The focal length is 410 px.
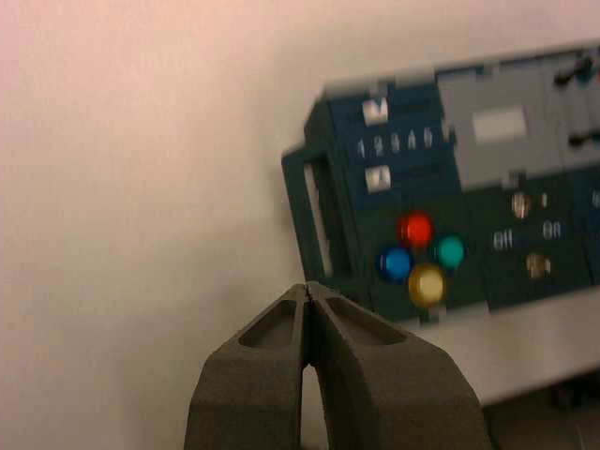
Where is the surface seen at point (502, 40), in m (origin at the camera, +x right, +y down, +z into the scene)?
(0.227, -0.208, 0.467)

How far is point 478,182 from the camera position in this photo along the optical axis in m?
0.357

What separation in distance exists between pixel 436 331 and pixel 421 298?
11.5 cm

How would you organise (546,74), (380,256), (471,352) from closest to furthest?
1. (380,256)
2. (546,74)
3. (471,352)

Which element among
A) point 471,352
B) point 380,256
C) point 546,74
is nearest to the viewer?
point 380,256

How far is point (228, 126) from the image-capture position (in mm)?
417

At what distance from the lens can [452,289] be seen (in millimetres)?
345

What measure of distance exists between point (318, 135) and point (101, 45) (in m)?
0.245

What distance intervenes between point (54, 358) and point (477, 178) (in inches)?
16.69

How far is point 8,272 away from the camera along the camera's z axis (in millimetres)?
376

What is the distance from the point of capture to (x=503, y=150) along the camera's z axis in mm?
363

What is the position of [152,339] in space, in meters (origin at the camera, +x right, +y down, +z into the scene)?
(-0.145, 0.113, 0.390)

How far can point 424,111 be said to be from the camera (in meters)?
0.355

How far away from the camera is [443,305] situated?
34.3 centimetres

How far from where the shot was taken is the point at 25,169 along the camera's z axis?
15.20 inches

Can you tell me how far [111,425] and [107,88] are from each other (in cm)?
33.4

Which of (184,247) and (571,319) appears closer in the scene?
(184,247)

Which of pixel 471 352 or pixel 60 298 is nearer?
pixel 60 298

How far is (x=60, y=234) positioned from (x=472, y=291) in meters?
0.384

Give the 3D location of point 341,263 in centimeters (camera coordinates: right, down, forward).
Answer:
(3.6, 3.4, 36.1)

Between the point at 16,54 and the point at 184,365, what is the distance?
1.163 ft

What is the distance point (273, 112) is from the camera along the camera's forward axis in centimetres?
42.5

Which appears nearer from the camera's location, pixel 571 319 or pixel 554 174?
pixel 554 174
